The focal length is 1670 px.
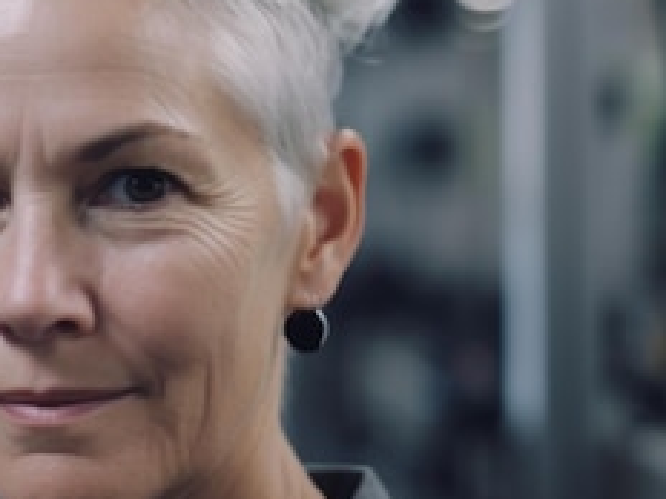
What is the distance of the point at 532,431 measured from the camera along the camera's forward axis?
3092 mm

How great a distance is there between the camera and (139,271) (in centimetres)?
96

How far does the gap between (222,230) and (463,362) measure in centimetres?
428

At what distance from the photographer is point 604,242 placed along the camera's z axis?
4.00 meters

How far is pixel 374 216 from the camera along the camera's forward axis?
6732 millimetres

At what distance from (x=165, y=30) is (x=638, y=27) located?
371 centimetres

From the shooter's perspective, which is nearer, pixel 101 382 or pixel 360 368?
pixel 101 382

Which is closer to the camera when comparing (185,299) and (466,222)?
(185,299)

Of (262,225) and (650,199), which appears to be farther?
(650,199)

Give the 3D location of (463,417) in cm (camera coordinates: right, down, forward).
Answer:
(38, 49, 495)

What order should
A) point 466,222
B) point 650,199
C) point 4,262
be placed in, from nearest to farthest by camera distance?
point 4,262
point 650,199
point 466,222

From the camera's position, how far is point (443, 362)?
19.5 feet

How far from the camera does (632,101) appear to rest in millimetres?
4112

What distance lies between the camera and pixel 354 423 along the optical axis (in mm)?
6789

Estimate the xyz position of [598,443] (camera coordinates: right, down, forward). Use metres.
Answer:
(0.47, 0.35, 3.06)

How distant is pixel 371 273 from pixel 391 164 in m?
0.52

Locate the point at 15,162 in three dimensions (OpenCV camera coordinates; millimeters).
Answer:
(-183, -51, 952)

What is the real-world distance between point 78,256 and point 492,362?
4.41 m

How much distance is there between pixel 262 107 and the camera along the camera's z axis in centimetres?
100

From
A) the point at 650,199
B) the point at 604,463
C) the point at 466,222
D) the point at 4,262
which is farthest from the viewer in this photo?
the point at 466,222

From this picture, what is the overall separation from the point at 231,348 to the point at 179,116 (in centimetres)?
14

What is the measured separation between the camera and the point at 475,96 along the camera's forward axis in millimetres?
7207

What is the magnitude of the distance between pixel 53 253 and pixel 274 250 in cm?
15
